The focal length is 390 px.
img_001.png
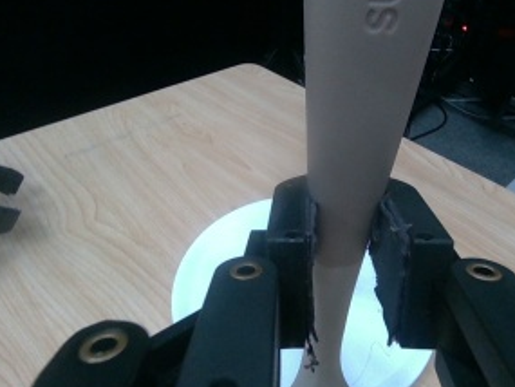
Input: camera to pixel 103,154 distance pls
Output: ~18.3 inches.
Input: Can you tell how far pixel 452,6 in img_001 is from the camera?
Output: ~66.2 inches.
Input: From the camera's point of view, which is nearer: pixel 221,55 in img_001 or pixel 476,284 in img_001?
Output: Pixel 476,284 in img_001.
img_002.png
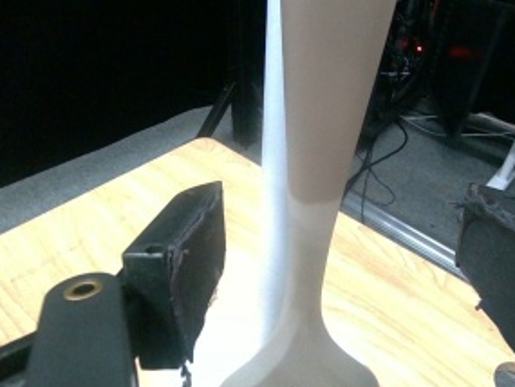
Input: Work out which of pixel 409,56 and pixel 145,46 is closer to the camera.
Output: Pixel 145,46.
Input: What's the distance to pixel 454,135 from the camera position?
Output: ~66.2 inches.
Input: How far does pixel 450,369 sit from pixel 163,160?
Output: ~18.8 inches.
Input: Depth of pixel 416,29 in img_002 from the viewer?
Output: ~68.7 inches.
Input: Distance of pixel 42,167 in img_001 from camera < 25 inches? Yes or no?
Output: Yes.
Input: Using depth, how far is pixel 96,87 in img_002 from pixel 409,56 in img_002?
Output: ~52.9 inches.
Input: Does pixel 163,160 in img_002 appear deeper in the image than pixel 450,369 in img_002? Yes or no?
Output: Yes.
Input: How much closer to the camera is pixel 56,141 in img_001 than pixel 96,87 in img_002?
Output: 37.5 inches.
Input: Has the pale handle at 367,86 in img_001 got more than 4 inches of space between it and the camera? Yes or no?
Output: No.
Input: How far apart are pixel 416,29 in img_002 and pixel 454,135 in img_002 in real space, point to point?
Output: ~20.5 inches.
